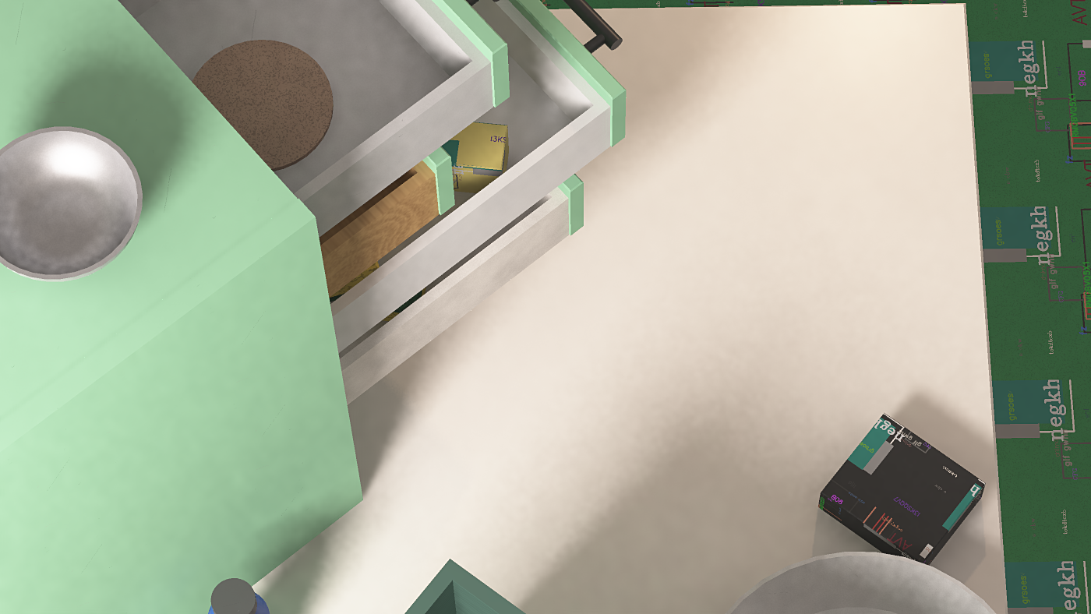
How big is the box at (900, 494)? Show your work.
True size ≈ 9.1 cm
Endpoints: (849, 457), (954, 532)
Size in the image = √((954 − 849)² + (532 − 457)²) = 129 px
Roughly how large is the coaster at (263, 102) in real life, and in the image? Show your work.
True size ≈ 6.8 cm
Endpoints: (234, 129), (312, 58)
Size in the image = √((312 − 234)² + (129 − 58)²) = 105 px
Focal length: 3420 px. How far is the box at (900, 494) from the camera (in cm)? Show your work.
Distance = focal length × true size ÷ size in the image = 3420 × 9.1 ÷ 129 = 241.3 cm
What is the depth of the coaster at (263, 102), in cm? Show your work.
Distance = focal length × true size ÷ size in the image = 3420 × 6.8 ÷ 105 = 221.5 cm
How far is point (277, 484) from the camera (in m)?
2.322
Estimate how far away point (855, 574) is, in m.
2.404
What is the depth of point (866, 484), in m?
2.432
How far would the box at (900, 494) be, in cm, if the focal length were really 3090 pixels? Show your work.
Distance = focal length × true size ÷ size in the image = 3090 × 9.1 ÷ 129 = 218.0 cm
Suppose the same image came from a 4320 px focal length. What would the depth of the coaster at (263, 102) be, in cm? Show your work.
Distance = focal length × true size ÷ size in the image = 4320 × 6.8 ÷ 105 = 279.8 cm
